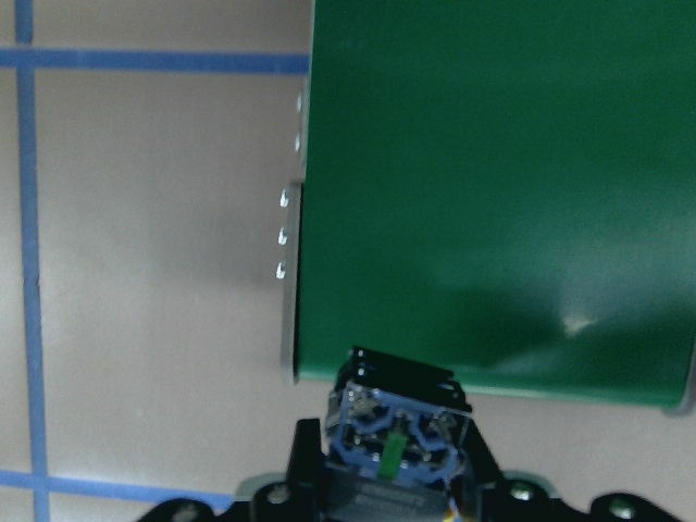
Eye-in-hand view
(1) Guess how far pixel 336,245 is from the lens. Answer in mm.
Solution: Depth: 192 mm.
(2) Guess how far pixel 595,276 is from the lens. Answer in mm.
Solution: Depth: 187 mm.
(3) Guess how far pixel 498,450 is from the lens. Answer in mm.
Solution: Depth: 273 mm.
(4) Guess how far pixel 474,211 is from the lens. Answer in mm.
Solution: Depth: 187 mm.
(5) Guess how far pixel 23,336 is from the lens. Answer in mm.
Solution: Depth: 289 mm.
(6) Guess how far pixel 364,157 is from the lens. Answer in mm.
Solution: Depth: 187 mm.
